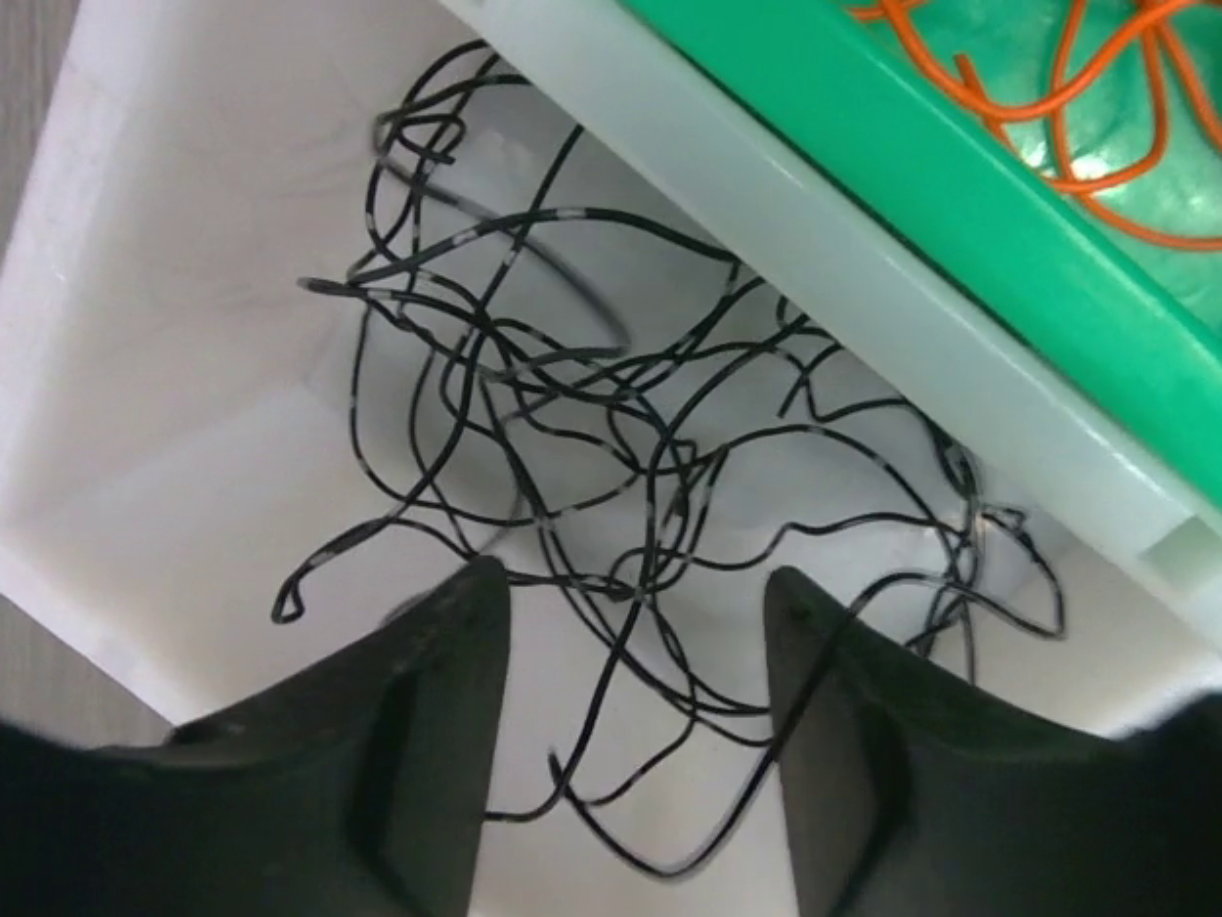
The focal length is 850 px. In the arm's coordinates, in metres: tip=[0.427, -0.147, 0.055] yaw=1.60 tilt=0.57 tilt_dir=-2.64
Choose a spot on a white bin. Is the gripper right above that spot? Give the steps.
White bin: at (149, 478)
Spot straight below the gripper: (668, 520)
Offset right in the image ≈ -0.072 m
Offset up in the image ≈ 0.021 m
Image right, in the arm's axes = (cos(yaw), sin(yaw)) = (cos(1.60), sin(1.60)) = (-0.029, 1.000)
Image up, in the arm's axes = (-sin(yaw), cos(yaw)) = (-1.000, -0.029)
Move = offset right · image right + offset up · image up = -0.072 · (-0.029, 1.000) + 0.021 · (-1.000, -0.029) = (-0.019, -0.073) m
Target = tip + move = (0.427, -0.147) + (-0.019, -0.073) = (0.408, -0.220) m
Length of the move = √((-0.019)² + (-0.073)²) = 0.075 m
Lined up (within 0.02 m)? 0.075 ≥ 0.02, so no
